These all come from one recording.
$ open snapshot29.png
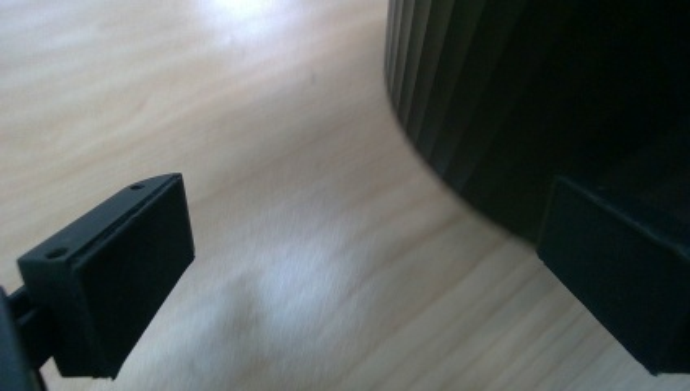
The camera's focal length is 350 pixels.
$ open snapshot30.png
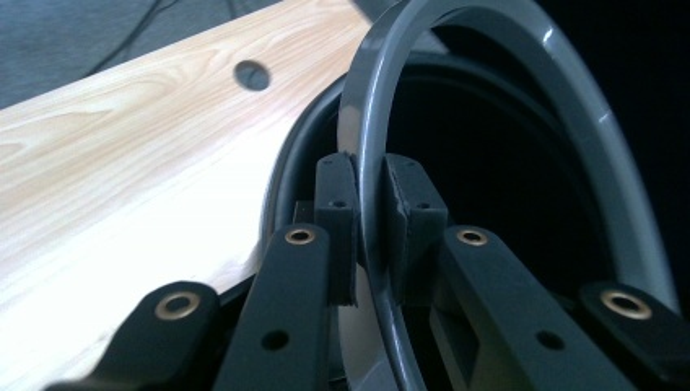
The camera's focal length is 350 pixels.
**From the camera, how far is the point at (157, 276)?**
From the viewpoint of this photo, the point at (157, 276) is 0.354 metres away.

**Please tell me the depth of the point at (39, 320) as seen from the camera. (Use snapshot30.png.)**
The point at (39, 320) sits 0.308 metres from the camera.

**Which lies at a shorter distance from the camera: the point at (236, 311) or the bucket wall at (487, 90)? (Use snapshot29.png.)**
From the camera's viewpoint, the closer of the point at (236, 311) and the bucket wall at (487, 90) is the bucket wall at (487, 90).

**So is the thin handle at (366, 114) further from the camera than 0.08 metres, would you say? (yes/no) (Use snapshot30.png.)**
Yes.

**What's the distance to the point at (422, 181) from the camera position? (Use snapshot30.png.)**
The distance between the lens and the point at (422, 181) is 0.092 metres.

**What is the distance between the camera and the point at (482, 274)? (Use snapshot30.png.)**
In camera coordinates, the point at (482, 274) has a depth of 0.065 metres.

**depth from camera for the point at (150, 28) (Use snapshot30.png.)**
Looking through the camera, the point at (150, 28) is about 1.119 metres away.

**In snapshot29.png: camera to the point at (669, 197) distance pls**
The estimated depth of the point at (669, 197) from the camera is 0.079 metres.

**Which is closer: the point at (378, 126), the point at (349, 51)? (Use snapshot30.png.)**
Depth-wise, of the point at (378, 126) and the point at (349, 51), the nearer is the point at (378, 126).

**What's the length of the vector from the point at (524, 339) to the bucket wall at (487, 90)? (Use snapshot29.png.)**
The direct distance between the point at (524, 339) and the bucket wall at (487, 90) works out to 0.082 metres.

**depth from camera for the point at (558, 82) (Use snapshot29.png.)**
The camera sees the point at (558, 82) at a depth of 0.080 metres.

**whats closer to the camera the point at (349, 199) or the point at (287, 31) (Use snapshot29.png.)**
Checking the point at (349, 199) against the point at (287, 31), the one with less depth is the point at (349, 199).

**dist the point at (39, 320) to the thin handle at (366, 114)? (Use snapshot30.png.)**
Measured point to point, the point at (39, 320) and the thin handle at (366, 114) are 0.366 metres apart.

